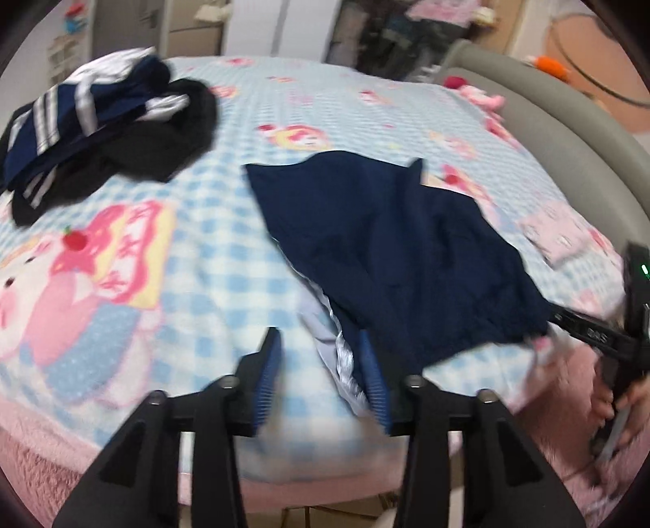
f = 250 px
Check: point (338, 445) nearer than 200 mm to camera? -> yes
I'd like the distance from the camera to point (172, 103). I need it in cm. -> 23.5 cm or so.
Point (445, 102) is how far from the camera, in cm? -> Around 75.9 cm.
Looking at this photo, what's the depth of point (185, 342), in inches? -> I'd estimate 5.4 in.
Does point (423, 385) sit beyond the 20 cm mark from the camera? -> no
